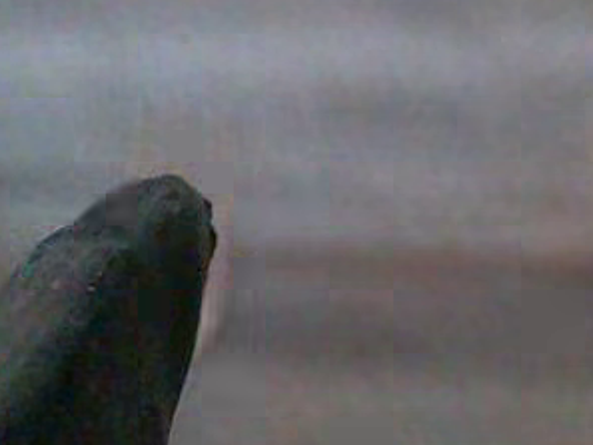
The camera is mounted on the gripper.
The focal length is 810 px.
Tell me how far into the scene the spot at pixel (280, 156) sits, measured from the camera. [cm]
22.7 centimeters
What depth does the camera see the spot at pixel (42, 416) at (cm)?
6.5 centimeters
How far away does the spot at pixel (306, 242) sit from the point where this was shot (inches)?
7.9 inches
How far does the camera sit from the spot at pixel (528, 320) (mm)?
175 millimeters
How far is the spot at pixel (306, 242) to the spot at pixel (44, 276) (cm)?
12.4 centimeters
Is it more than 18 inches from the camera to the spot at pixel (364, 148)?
no
